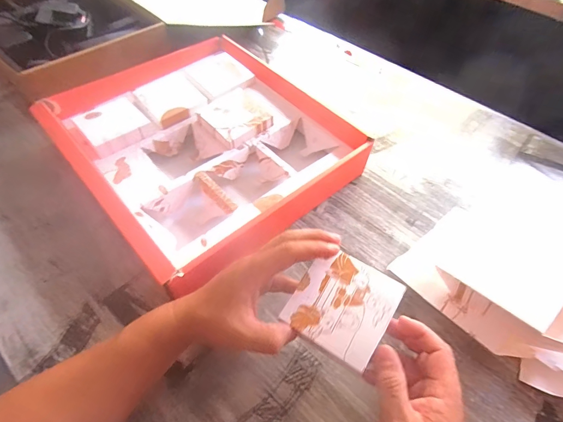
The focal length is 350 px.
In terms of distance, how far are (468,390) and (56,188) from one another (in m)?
0.58

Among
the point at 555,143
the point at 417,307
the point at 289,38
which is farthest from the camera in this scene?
the point at 289,38

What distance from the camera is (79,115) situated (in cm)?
52.7

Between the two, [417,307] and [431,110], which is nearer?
[417,307]

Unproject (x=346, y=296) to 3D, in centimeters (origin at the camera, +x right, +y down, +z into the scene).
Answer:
(5.9, 7.8, 31.9)

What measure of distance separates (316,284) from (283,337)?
0.06 m

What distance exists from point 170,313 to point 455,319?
298 mm

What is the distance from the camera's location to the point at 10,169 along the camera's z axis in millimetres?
530

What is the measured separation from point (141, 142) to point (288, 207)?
0.25 m

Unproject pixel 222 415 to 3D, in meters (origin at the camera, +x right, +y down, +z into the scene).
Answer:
(-0.058, 0.203, 0.347)

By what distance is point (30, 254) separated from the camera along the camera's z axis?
0.45m

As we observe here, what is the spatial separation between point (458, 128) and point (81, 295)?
2.110 ft

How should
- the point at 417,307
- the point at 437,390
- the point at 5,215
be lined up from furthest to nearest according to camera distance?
the point at 5,215 → the point at 417,307 → the point at 437,390

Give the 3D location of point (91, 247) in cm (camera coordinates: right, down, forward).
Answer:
(-24.7, 4.8, 45.5)

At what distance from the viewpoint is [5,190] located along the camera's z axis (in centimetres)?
50.5

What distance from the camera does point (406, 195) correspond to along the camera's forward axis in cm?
52.5

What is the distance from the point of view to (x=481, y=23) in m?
1.04

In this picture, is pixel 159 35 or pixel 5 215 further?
pixel 159 35

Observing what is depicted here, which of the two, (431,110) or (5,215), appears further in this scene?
(431,110)

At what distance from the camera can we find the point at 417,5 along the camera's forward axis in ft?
3.64

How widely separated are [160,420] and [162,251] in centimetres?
17.1

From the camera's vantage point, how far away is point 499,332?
36.5cm

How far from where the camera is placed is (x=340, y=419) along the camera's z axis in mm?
348
